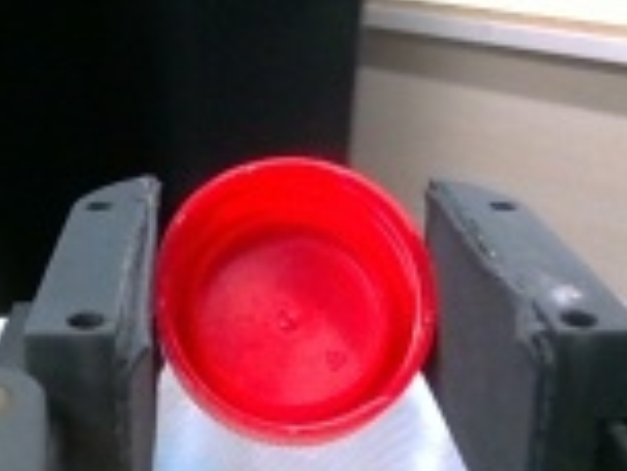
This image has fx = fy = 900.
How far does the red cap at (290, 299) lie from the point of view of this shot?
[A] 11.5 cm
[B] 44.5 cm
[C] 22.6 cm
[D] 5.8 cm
[A]
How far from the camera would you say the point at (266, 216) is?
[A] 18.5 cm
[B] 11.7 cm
[B]
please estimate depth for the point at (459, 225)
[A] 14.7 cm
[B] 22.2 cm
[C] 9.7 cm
[C]
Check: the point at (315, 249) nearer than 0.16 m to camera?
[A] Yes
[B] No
[A]
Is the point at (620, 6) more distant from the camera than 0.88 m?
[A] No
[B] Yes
[B]
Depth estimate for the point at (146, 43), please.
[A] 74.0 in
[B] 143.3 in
[A]
